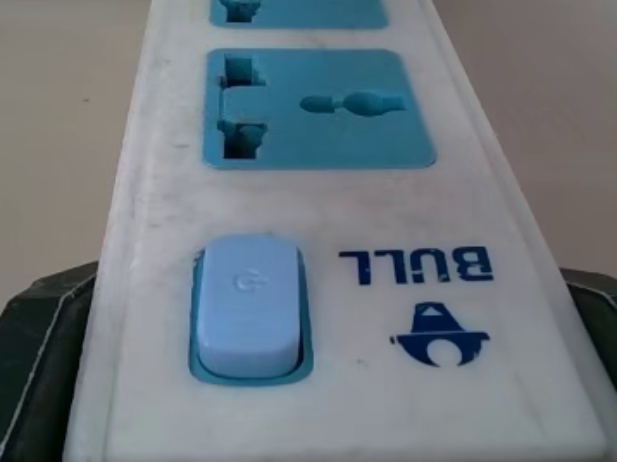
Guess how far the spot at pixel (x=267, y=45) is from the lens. 109 millimeters
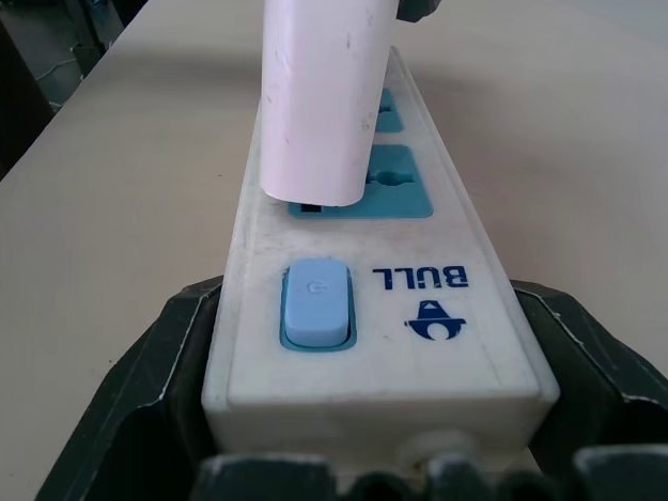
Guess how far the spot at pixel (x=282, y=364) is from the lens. 64 millimeters
